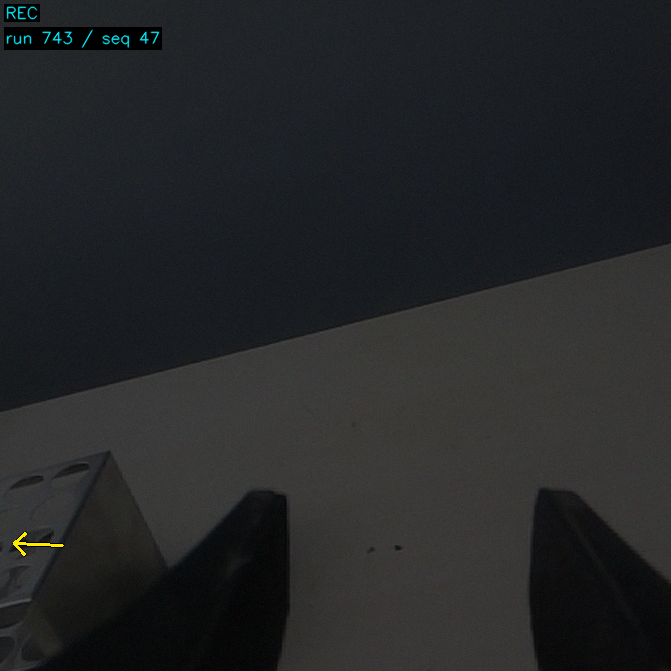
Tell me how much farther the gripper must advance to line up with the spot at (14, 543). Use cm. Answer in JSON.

{"estimate_cm": 20.8}

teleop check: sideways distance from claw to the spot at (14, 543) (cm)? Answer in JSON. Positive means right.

{"right_cm": -18.6}

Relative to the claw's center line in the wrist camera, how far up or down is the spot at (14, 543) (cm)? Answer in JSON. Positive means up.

{"up_cm": -14.5}

